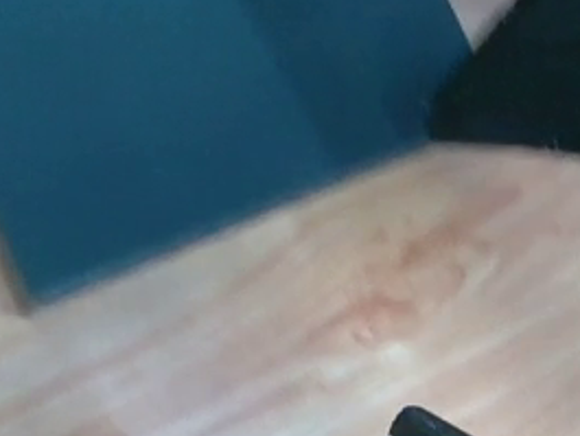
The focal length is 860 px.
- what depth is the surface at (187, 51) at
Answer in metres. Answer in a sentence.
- In this image, the depth of the surface at (187, 51) is roughly 0.246 m.
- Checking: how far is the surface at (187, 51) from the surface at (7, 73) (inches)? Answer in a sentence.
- The 3D distance between the surface at (187, 51) and the surface at (7, 73) comes to 2.0 in.
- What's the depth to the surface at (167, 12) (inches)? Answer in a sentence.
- Seen from the camera, the surface at (167, 12) lies at a depth of 9.7 in.
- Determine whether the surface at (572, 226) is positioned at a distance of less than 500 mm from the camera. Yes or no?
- yes
